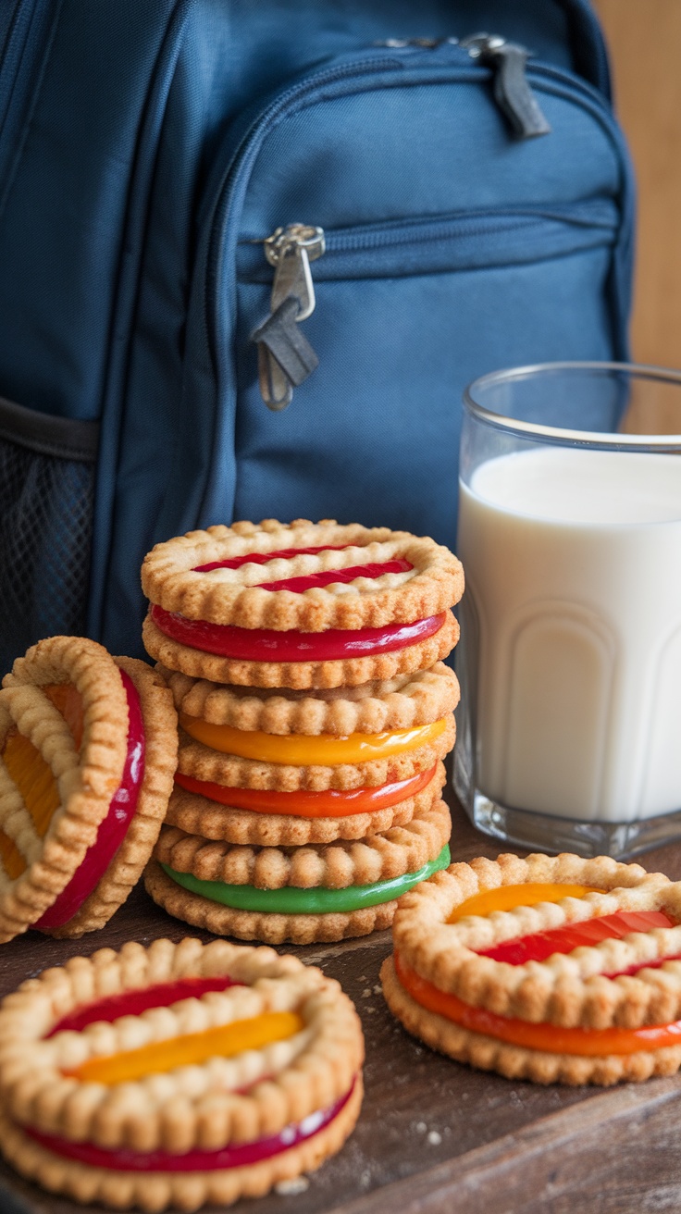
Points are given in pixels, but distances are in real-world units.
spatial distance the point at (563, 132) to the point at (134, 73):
15.0 centimeters
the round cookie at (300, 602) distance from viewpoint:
43.4 centimeters
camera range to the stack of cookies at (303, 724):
43.7 centimeters
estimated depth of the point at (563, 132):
58.6 centimeters
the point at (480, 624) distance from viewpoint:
52.1 centimeters
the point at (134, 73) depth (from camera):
50.1 centimeters
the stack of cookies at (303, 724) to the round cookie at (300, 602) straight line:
2.8 centimeters
